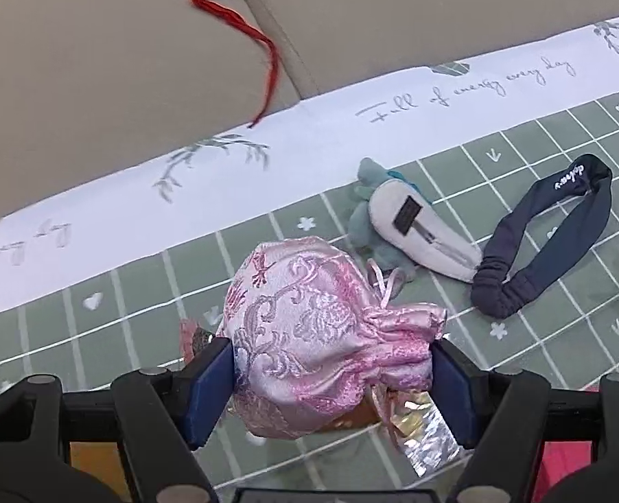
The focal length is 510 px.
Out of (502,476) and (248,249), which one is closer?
(502,476)

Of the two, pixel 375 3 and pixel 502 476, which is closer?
pixel 502 476

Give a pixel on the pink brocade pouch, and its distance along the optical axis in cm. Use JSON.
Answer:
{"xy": [326, 324], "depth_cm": 14.2}

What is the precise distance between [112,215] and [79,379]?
15.3 cm

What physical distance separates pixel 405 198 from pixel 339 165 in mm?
91

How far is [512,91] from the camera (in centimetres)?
49.9

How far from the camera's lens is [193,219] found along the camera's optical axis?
434 mm

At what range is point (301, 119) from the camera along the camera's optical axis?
494 mm

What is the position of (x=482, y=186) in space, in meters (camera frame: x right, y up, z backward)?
(0.153, 0.057, -0.434)

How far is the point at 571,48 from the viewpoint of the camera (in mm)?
541

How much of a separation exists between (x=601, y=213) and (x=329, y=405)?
1.182 ft

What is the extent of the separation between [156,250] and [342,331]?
0.312 meters

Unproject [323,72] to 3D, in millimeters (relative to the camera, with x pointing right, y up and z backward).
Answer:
(15, 199, -547)

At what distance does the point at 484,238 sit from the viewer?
0.407 metres

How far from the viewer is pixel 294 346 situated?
14.1 cm

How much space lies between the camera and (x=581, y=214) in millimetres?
398

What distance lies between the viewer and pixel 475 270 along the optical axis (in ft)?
1.266

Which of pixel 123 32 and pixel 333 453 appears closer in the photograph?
pixel 333 453
